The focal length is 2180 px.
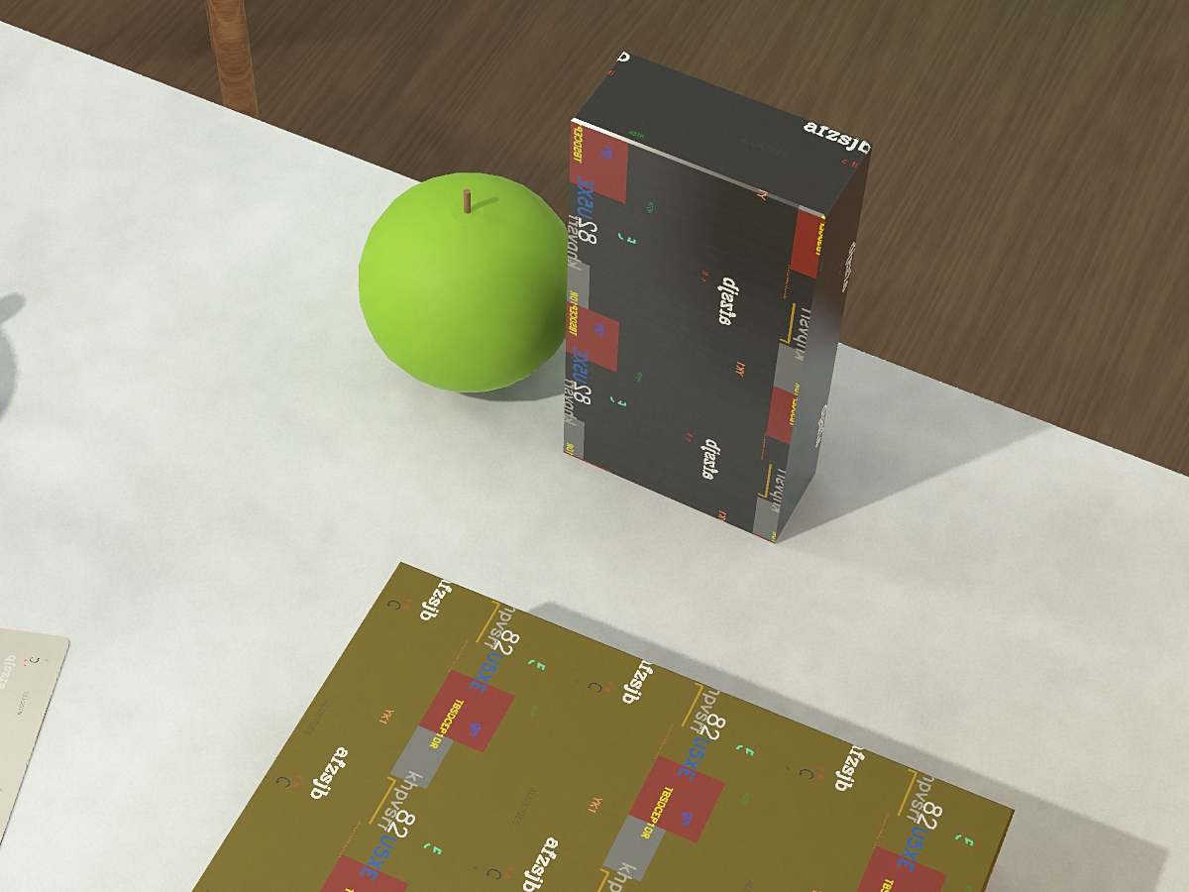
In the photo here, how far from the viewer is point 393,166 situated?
2.16 metres

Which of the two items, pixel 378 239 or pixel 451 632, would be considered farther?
pixel 378 239

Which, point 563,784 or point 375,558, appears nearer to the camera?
point 563,784

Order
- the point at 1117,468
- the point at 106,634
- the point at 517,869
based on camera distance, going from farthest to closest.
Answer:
1. the point at 1117,468
2. the point at 106,634
3. the point at 517,869

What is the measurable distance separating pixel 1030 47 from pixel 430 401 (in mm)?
1604

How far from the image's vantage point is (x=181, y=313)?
848 mm

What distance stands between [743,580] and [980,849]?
0.533ft

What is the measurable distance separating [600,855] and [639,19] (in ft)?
5.75

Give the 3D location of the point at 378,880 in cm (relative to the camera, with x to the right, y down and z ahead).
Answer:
(-6.3, 12.6, 63.4)

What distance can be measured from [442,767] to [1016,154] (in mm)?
1648

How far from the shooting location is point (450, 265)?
30.36 inches

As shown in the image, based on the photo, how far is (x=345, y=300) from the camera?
854 millimetres

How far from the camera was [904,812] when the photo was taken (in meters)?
0.65

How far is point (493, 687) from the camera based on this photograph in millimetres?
675

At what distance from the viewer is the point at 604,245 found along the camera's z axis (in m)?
0.71

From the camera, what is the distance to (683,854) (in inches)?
25.27

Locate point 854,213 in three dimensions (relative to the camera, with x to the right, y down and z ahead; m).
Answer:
(0.082, -0.073, 0.689)
